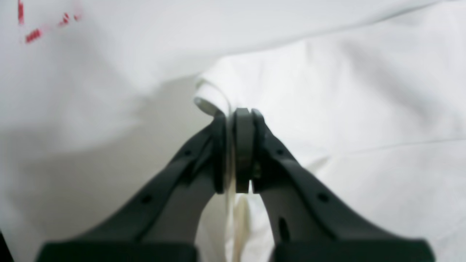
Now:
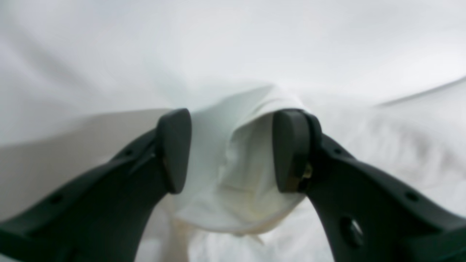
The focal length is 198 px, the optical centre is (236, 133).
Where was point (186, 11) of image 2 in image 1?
[216, 54]
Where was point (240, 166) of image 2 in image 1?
hidden
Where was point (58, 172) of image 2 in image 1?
[133, 169]
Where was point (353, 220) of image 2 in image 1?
on the gripper
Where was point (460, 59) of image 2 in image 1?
out of view
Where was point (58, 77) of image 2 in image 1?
[138, 104]
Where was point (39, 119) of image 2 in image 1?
[125, 132]
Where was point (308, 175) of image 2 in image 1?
on the gripper
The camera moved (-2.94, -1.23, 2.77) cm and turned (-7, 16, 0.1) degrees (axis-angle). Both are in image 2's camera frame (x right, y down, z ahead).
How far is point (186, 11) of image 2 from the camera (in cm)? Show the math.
Same point in image 1: (216, 54)
Lens distortion: small
Corrected for the turn = (216, 54) rotated by (7, -16, -0.1) degrees = (153, 17)
Disparity in x = 153 - 186 = -33 px
Pixels from centre = 153 - 236 = -83 px
Depth = (focal length · move right - pixels from centre · move ahead) / disparity = (198 · (-2.94) - (-83) · 2.77) / (-33) = (-582.12 - (-229.91)) / (-33) = -352.21 / (-33) = 10.7 cm
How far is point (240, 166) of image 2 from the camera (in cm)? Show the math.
Same point in image 1: hidden, so can't triangulate
Depth ≈ 11.8 cm
